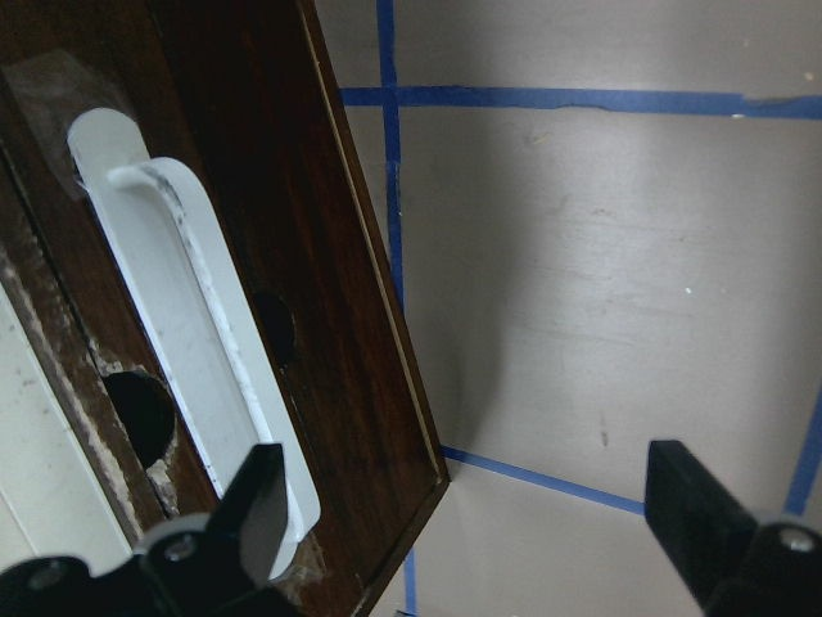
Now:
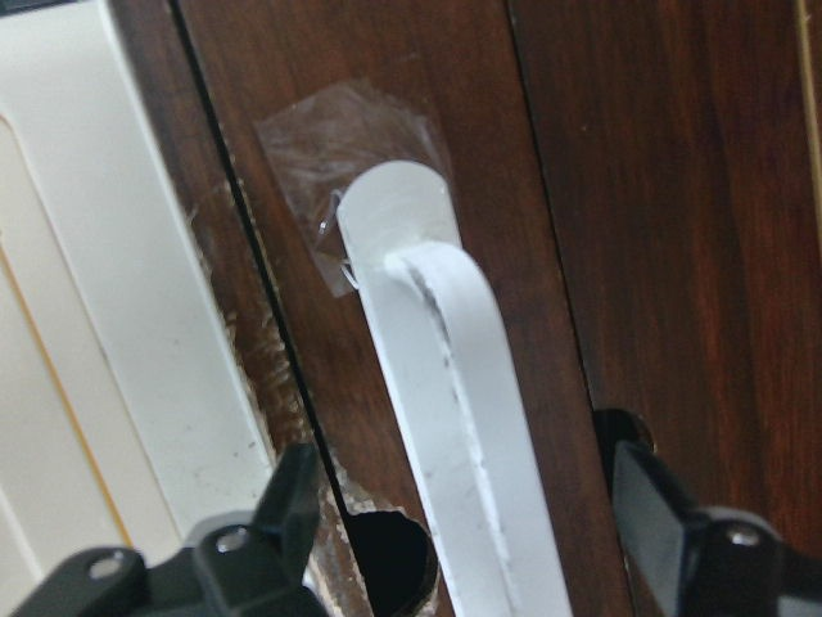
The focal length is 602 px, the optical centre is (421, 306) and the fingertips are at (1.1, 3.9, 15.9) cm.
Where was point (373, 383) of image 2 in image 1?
[107, 269]
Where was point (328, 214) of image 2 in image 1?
[61, 139]
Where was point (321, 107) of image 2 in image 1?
[47, 64]
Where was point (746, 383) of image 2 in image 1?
[333, 276]
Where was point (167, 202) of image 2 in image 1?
out of view
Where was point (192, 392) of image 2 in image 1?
out of view
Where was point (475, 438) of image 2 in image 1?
[206, 269]
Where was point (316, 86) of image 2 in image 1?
[38, 50]
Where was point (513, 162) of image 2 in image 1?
[175, 122]
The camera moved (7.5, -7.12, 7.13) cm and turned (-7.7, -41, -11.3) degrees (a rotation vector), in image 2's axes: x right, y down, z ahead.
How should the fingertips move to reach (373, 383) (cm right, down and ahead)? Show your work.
Match in image 1: (107, 269)
Lens distortion: small
With the camera's turn undone = (107, 269) rotated by (7.7, 41, 11.3) degrees = (582, 175)
Parallax in x = 582 - 373 = 209 px
Pixels from centre = 582 - 421 = 161 px
Depth = (focal length × move right - pixels from centre × move ahead) / parallax = (602 × 7.5 - 161 × 7.13) / 209 = (4515 - 1147.93) / 209 = 3367.07 / 209 = 16.1 cm
Right of the camera = (x - centre x) × depth / focal length = (373 - 421) × 16.1 / 602 = -1.3 cm
Down from the camera = (y - centre y) × depth / focal length = (383 - 306) × 16.1 / 602 = 2.1 cm
From the fingertips = (right, down, depth) - fingertips = (-1.3, 2.1, 16.1) - (1.1, 3.9, 15.9) = (-2.4, -1.8, 0.2) cm
Between the fingers? maybe
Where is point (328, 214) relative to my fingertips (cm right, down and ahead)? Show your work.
Match in image 1: (61, 139)
Lens distortion: small
With the camera's turn undone = (61, 139) rotated by (7.7, 41, 11.3) degrees = (566, 49)
Parallax in x = 566 - 328 = 238 px
Pixels from centre = 566 - 421 = 145 px
Depth = (focal length × move right - pixels from centre × move ahead) / parallax = (602 × 7.5 - 145 × 7.13) / 238 = (4515 - 1033.85) / 238 = 3481.15 / 238 = 14.6 cm
Right of the camera = (x - centre x) × depth / focal length = (328 - 421) × 14.6 / 602 = -2.3 cm
Down from the camera = (y - centre y) × depth / focal length = (214 - 306) × 14.6 / 602 = -2.2 cm
From the fingertips = (right, down, depth) - fingertips = (-2.3, -2.2, 14.6) - (1.1, 3.9, 15.9) = (-3.4, -6.1, -1.3) cm
Between the fingers? no
